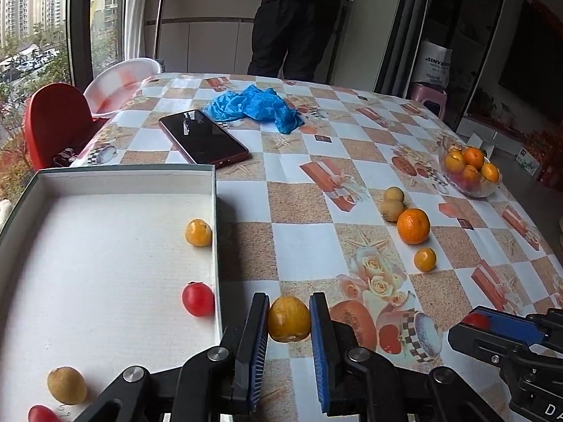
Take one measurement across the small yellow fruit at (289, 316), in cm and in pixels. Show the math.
Actual size ≈ 2.0 cm
Edges: (289, 295), (289, 342)
Size in pixels = 342 − 295 = 47 px
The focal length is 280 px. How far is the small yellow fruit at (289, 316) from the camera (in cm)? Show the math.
Depth = focal length × actual size / size in pixels = 280 × 2.0 / 47 = 11.9 cm
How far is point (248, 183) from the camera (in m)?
0.30
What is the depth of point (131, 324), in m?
0.17
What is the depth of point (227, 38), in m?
1.28
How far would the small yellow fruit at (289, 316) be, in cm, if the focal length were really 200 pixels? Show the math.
Depth = focal length × actual size / size in pixels = 200 × 2.0 / 47 = 8.5 cm
